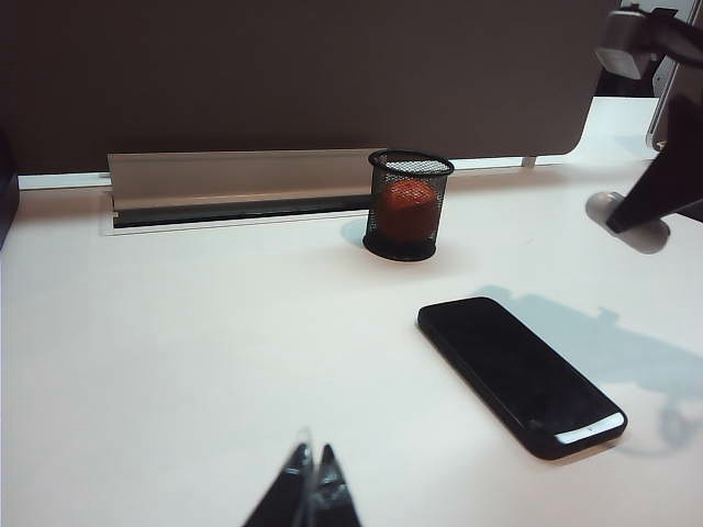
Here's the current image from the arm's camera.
Can you tell me the distance from the gripper's fingers to the red ball? A rough figure will do.

Distance is 44 centimeters.

What advance is still needed to bring the fingertips level with the phone @ (553, 408)? A rough figure will do.

18 centimeters along the approach axis.

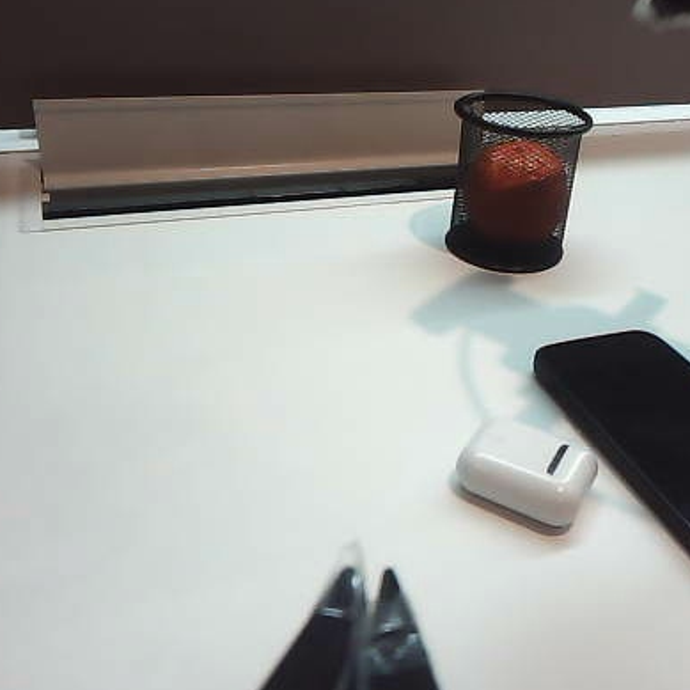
Can you tell me the distance from the gripper's fingers to the red ball? A rough figure will do.

Distance is 44 centimeters.

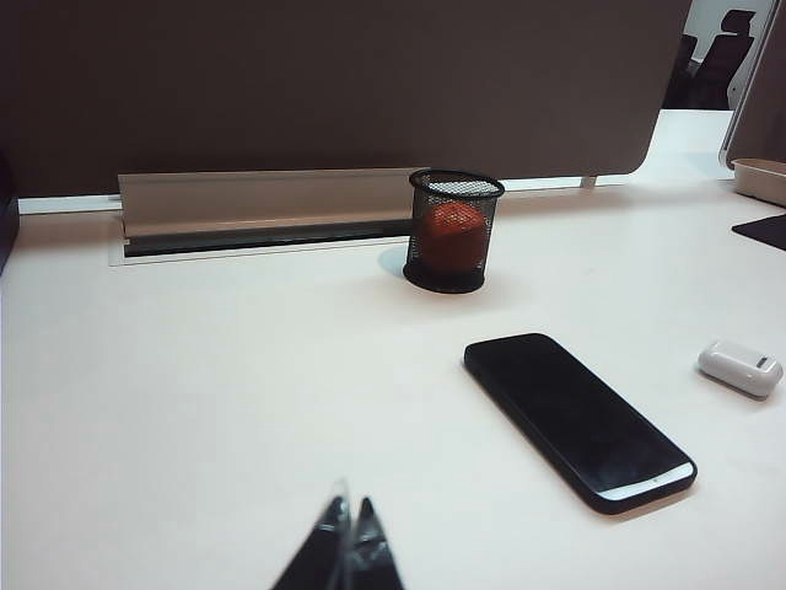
Can you tell me the distance from the gripper's fingers to the red ball? A rough figure will do.

Distance is 44 centimeters.

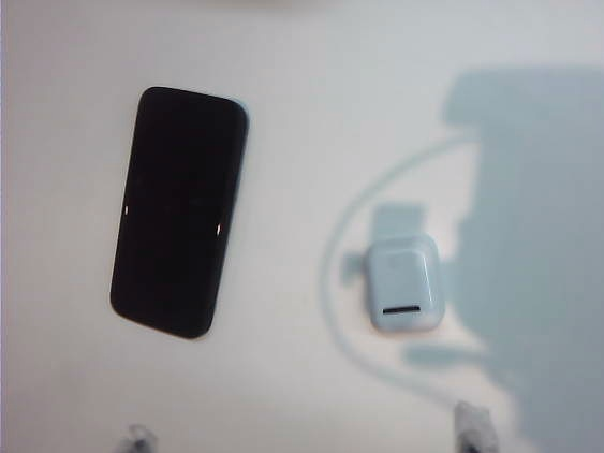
Can you tell me the distance from the gripper's fingers to the black phone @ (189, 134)? A rough figure will do.

Distance is 28 centimeters.

